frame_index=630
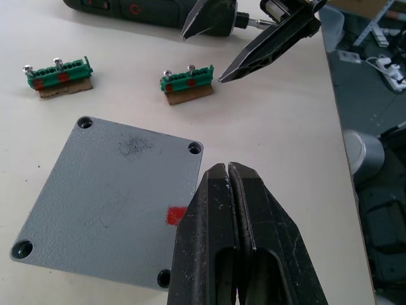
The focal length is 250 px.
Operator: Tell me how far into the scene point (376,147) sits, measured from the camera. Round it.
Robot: About 33 cm.
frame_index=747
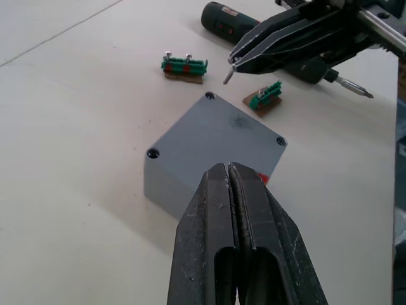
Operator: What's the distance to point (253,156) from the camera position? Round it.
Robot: 16 cm or so.
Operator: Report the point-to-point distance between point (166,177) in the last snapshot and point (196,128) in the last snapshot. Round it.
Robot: Just about 4 cm.
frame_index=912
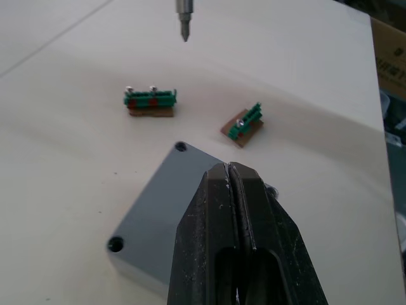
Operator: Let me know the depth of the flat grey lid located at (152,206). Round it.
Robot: Roughly 13 cm from the viewpoint.
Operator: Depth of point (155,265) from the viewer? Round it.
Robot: 11 cm or so.
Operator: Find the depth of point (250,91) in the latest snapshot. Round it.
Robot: 28 cm.
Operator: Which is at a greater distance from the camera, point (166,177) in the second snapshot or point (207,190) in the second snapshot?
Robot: point (166,177) in the second snapshot
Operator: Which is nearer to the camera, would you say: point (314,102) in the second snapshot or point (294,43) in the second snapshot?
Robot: Point (294,43) in the second snapshot is closer.
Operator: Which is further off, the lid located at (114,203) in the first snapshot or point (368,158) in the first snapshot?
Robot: It's point (368,158) in the first snapshot.
